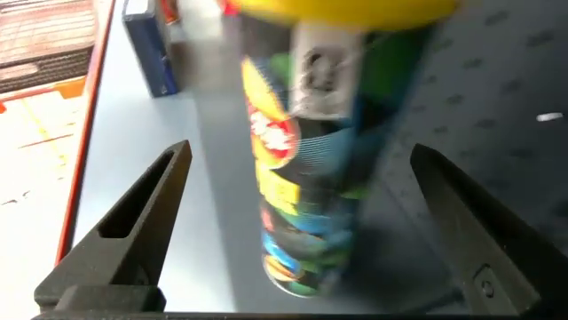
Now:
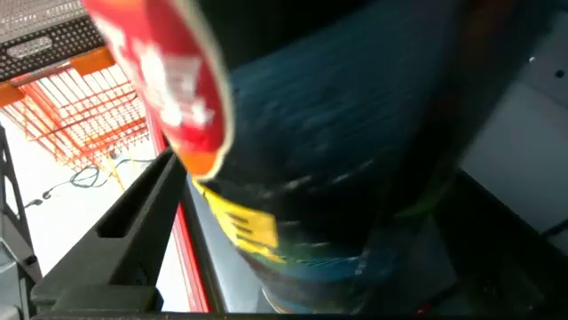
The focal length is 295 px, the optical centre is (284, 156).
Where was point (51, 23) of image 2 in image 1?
[41, 53]
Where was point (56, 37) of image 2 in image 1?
[42, 65]
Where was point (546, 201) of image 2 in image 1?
[366, 306]
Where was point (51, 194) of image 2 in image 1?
[28, 194]
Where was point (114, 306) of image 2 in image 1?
on the gripper
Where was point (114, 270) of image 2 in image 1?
on the gripper
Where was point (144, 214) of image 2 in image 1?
on the gripper
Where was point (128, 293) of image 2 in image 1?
on the gripper
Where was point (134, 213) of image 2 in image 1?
on the gripper
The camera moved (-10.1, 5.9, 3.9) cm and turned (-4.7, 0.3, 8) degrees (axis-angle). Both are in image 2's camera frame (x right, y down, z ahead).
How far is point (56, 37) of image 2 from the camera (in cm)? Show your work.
Same point in image 1: (42, 65)
Lens distortion: small
Corrected for the turn = (42, 65) rotated by (4.7, -0.3, -8) degrees = (21, 74)
Disparity in y = 74 - 37 = 37 px
Pixels from centre = 74 - 156 = -82 px
Depth = (focal length * move down - pixels from centre * move ahead) / disparity = (295 * 5.9 - (-82) * 3.9) / 37 = (1740.5 - (-319.8)) / 37 = 2060.3 / 37 = 55.7 cm
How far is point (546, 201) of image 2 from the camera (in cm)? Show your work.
Same point in image 1: (366, 306)
Lens distortion: small
Corrected for the turn = (366, 306) rotated by (4.7, -0.3, -8) degrees = (379, 264)
Disparity in x = 379 - 546 = -167 px
Pixels from centre = 379 - 284 = 95 px
Depth = (focal length * move right - pixels from centre * move ahead) / disparity = (295 * (-10.1) - 95 * 3.9) / (-167) = (-2979.5 - 370.5) / (-167) = -3350 / (-167) = 20.1 cm
